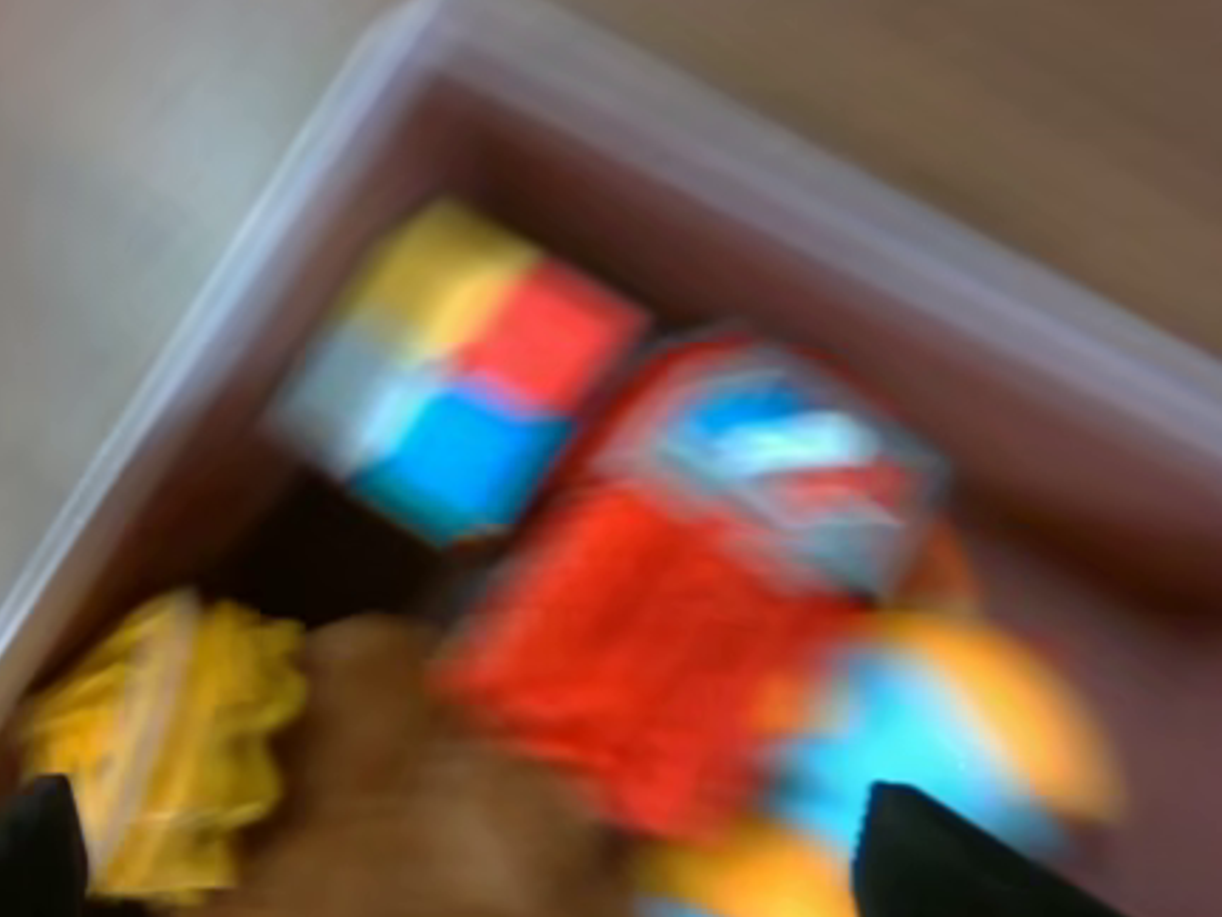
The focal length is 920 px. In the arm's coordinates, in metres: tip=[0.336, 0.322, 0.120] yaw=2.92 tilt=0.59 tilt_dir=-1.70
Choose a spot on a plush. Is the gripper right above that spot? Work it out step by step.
Plush: pixel (434, 881)
Going straight down, the gripper lands at: (497, 757)
Error right in the image ~ -0.010 m
Error up in the image ~ -0.019 m
Image right, in the arm's axes = (cos(yaw), sin(yaw)) = (cos(2.92), sin(2.92)) = (-0.976, 0.220)
Image up, in the arm's axes = (-sin(yaw), cos(yaw)) = (-0.220, -0.976)
Move = error right * image right + error up * image up = -0.010 * (-0.976, 0.220) + (-0.019) * (-0.220, -0.976) = (0.014, 0.016) m
New position = tip + move = (0.336, 0.322) + (0.014, 0.016) = (0.350, 0.338) m
Length of the move = sqrt(0.014**2 + 0.016**2) = 0.021 m
Lined up (within 0.02 m)? 0.021 >= 0.02, so no
